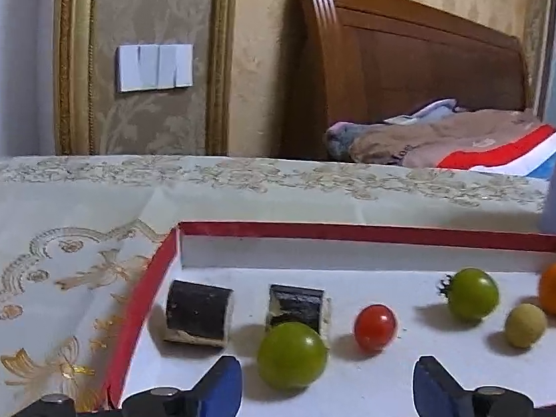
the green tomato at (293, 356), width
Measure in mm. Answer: 35
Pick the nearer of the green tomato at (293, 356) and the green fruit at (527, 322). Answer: green tomato
